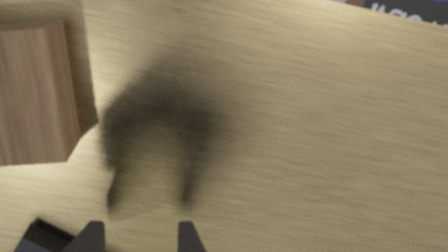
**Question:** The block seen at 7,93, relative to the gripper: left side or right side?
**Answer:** left

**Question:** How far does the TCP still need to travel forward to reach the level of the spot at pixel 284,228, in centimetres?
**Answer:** 1.0

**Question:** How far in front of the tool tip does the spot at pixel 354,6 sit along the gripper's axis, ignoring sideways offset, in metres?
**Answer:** 0.012

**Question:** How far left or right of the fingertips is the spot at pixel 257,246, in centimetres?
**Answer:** right: 4.5

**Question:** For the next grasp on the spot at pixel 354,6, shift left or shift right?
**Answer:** right

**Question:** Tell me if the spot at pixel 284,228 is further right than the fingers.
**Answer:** Yes.

